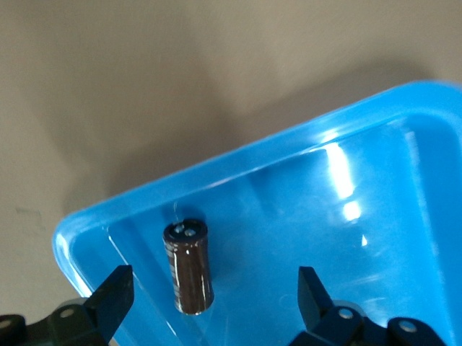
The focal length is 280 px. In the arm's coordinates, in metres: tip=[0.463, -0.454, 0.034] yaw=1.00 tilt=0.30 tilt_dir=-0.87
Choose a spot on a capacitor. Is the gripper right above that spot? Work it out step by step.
Capacitor: pixel (189, 267)
Spot straight below the gripper: (223, 241)
Error right in the image ~ -0.020 m
Error up in the image ~ -0.004 m
Image right, in the arm's axes = (cos(yaw), sin(yaw)) = (cos(1.00), sin(1.00)) = (0.540, 0.841)
Image up, in the arm's axes = (-sin(yaw), cos(yaw)) = (-0.841, 0.540)
Move = error right * image right + error up * image up = -0.020 * (0.540, 0.841) + (-0.004) * (-0.841, 0.540) = (-0.007, -0.019) m
Goal = tip + move = (0.463, -0.454) + (-0.007, -0.019) = (0.456, -0.473) m
Length of the move = sqrt((-0.007)**2 + (-0.019)**2) = 0.02025 m
Lined up (within 0.02 m)? 0.02025 >= 0.02, so no
